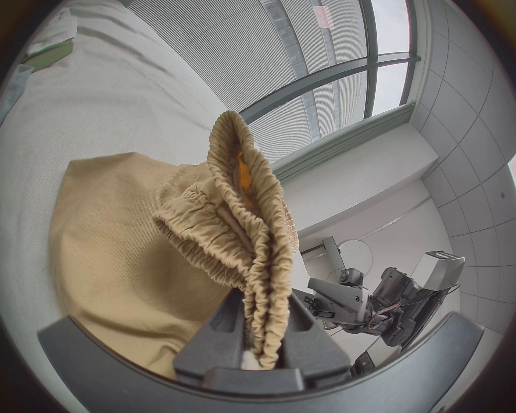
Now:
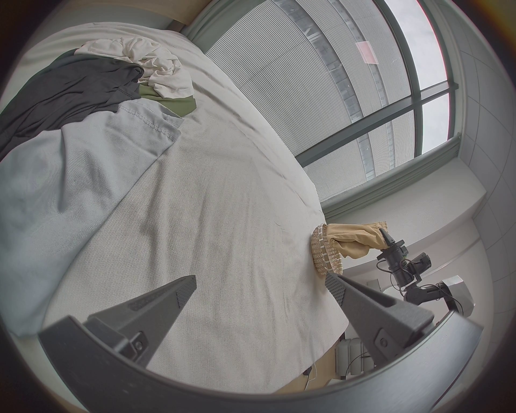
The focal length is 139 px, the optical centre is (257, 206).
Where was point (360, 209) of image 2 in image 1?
[307, 171]
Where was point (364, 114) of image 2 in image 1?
[311, 70]
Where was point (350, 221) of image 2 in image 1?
[297, 184]
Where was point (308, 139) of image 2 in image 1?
[246, 96]
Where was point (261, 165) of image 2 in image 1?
[164, 111]
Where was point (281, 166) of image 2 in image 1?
[205, 118]
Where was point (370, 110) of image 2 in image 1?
[318, 68]
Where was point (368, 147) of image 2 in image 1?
[313, 106]
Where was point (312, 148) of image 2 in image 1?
[252, 106]
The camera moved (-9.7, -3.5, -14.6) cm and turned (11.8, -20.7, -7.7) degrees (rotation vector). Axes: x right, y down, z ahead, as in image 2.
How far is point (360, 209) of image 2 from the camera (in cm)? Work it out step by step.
In image 1: (307, 171)
Lens distortion: too large to triangulate
Depth ≈ 172.1 cm
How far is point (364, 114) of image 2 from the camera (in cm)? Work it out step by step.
In image 1: (311, 70)
Lens distortion: too large to triangulate
Depth ≈ 101.7 cm
